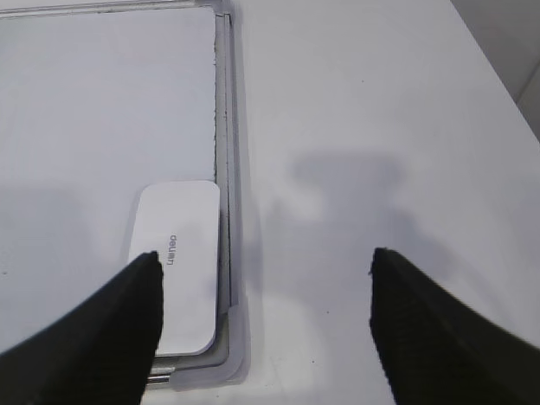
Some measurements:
I'm trying to figure out how much farther back the spot at pixel <154, 39> is than the spot at pixel <16, 331>. Any idea, in centimeters? Use a full sentence.
=> Along the optical axis, the spot at pixel <154, 39> is offset behind the spot at pixel <16, 331> by 18.9 centimetres.
what's the real distance the spot at pixel <409, 235> to the spot at pixel <187, 343>
Report lengths in centimeters. Use a full sentence.
=> The distance separating the spot at pixel <409, 235> and the spot at pixel <187, 343> is roughly 19.0 centimetres.
how far away is the spot at pixel <120, 183> from the camera in this shot
Report lengths in centimeters. Use a full sentence.
=> The spot at pixel <120, 183> sits 36.7 centimetres from the camera.
